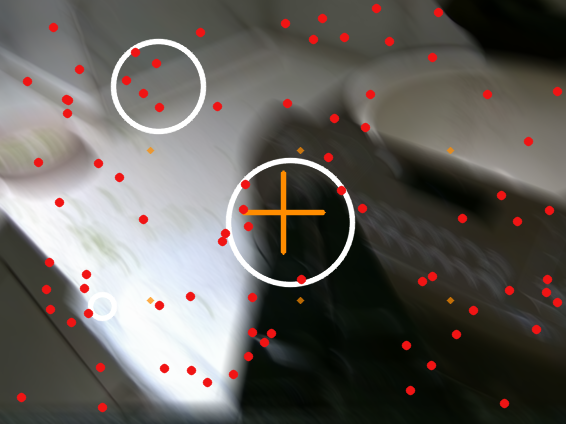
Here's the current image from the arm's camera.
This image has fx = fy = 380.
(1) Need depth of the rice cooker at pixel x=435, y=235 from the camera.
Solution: About 161 millimeters.
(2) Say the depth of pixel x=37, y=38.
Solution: About 596 millimeters.
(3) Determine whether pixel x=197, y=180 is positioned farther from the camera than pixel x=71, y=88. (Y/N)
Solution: N.
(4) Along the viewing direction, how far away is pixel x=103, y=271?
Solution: About 395 millimeters.
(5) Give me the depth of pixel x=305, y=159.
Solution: About 199 millimeters.
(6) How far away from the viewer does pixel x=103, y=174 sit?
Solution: About 518 millimeters.
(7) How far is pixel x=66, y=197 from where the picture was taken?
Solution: About 483 millimeters.
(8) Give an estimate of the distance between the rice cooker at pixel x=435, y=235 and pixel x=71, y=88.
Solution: About 639 millimeters.
